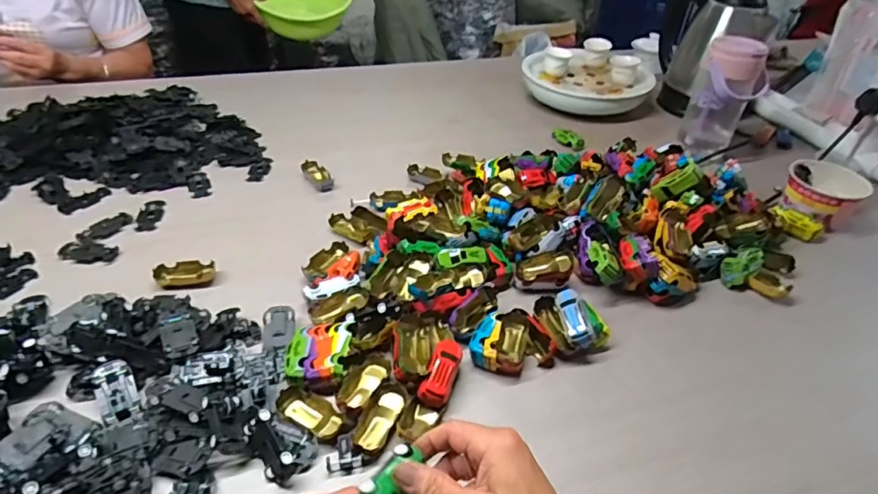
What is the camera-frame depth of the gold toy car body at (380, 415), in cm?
45.4
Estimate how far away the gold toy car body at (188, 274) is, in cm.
59.0
